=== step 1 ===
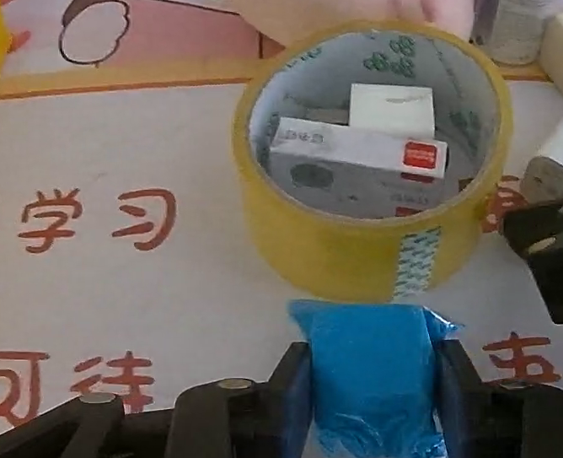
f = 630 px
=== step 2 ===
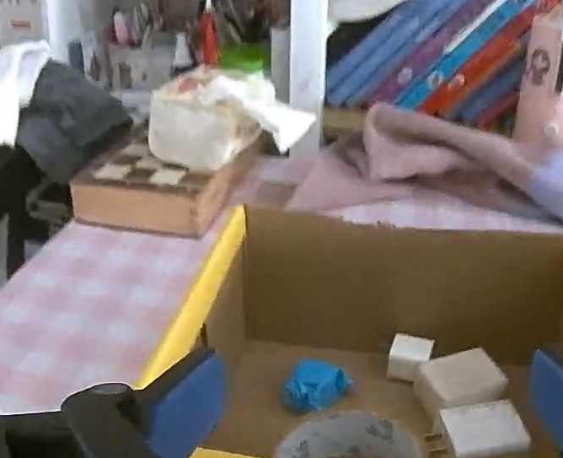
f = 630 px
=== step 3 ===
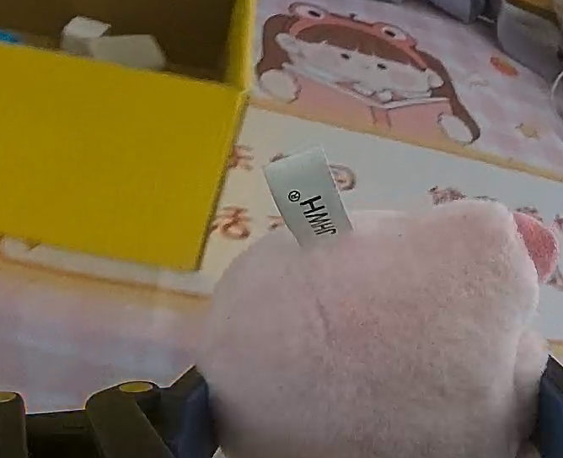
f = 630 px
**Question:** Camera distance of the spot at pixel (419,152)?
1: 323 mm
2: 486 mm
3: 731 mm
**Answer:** 2: 486 mm

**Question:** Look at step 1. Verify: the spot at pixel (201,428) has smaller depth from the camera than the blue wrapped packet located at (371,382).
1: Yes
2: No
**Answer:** 1: Yes

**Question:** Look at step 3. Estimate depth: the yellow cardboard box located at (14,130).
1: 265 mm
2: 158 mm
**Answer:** 1: 265 mm

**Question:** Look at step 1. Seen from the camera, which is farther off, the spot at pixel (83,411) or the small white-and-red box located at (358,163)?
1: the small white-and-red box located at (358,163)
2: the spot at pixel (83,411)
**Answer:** 1: the small white-and-red box located at (358,163)

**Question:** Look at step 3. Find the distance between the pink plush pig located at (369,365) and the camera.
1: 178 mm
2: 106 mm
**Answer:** 2: 106 mm

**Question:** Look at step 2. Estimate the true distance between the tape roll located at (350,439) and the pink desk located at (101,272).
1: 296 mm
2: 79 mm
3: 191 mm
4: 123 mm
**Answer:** 1: 296 mm

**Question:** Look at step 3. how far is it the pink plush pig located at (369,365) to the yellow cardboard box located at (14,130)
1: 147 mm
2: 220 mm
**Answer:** 2: 220 mm

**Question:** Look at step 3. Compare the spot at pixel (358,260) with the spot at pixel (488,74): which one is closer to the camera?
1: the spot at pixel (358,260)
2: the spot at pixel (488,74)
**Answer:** 1: the spot at pixel (358,260)

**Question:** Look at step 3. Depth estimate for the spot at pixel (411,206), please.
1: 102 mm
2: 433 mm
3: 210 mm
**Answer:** 2: 433 mm

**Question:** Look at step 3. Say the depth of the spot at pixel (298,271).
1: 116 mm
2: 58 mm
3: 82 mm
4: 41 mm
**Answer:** 1: 116 mm

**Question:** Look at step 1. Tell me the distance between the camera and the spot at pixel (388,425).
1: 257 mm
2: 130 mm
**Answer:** 2: 130 mm

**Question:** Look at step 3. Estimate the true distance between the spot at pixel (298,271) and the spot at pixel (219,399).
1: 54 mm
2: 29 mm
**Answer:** 2: 29 mm

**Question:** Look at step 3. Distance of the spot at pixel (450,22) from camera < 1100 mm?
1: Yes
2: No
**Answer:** 1: Yes

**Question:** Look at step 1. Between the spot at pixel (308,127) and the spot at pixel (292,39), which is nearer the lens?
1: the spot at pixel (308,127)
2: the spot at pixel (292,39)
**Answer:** 1: the spot at pixel (308,127)

